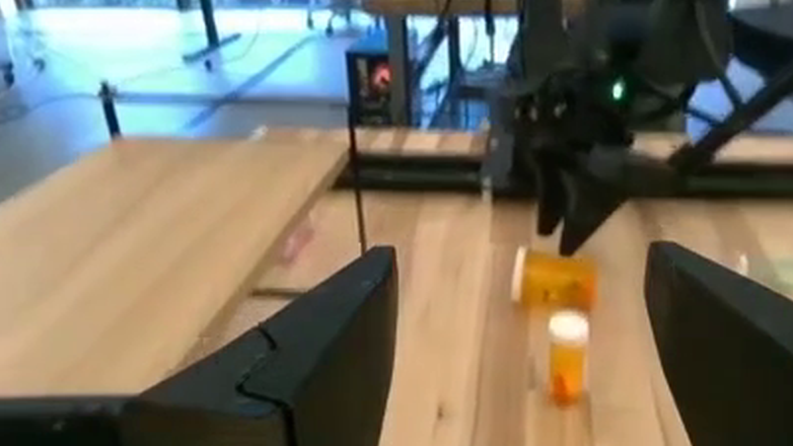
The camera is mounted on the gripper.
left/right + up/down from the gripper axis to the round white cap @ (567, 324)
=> 5.9 cm right, then 19.2 cm down
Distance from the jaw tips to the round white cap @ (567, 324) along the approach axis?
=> about 26.8 cm
